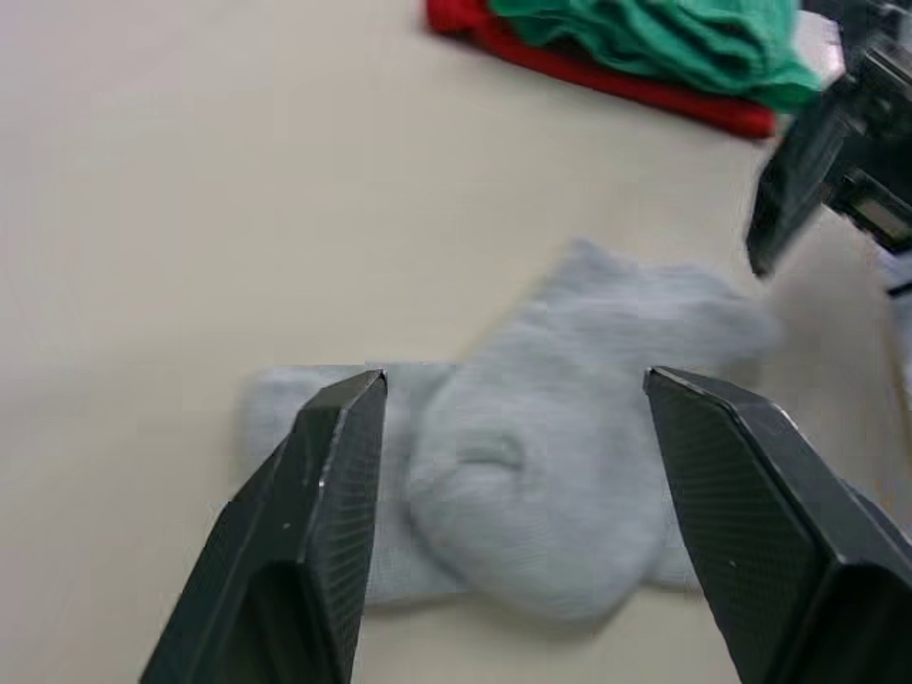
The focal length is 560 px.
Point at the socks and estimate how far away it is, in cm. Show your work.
Pixel: (556, 458)
Endpoints: (483, 338), (602, 620)
Size in pixels = √((602 − 483)² + (620 − 338)²) = 306 px
True size ≈ 9.8 cm
Distance from the camera = focal length × true size / size in pixels = 560 × 9.8 / 306 = 17.9 cm
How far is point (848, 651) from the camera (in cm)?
5.5
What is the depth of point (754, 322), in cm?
23.6
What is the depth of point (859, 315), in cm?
25.9
